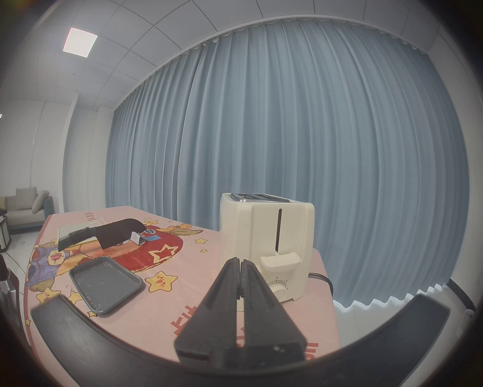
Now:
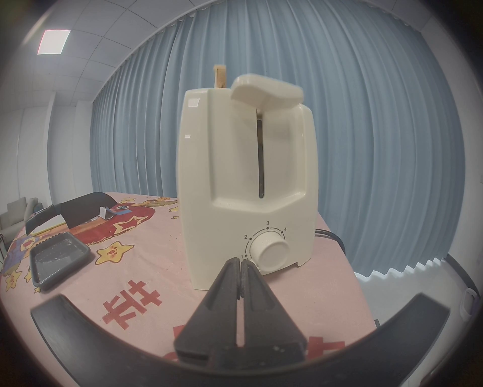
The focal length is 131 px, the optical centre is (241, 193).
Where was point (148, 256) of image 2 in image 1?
[193, 286]
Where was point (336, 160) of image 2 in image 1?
[342, 196]
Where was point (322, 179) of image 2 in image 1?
[328, 213]
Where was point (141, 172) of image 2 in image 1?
[157, 188]
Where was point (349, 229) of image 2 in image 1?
[351, 260]
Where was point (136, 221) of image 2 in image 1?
[170, 251]
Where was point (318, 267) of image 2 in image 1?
[310, 301]
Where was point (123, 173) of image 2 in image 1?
[139, 186]
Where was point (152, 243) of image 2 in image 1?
[192, 275]
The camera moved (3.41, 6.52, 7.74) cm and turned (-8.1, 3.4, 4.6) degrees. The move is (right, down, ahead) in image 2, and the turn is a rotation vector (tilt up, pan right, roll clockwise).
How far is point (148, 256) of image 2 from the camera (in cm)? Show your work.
Same point in image 1: (193, 286)
Lens distortion: too large to triangulate
Estimated depth ≈ 13.8 cm
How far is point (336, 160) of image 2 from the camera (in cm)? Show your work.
Same point in image 1: (342, 196)
Lens distortion: too large to triangulate
Estimated depth ≈ 67.5 cm
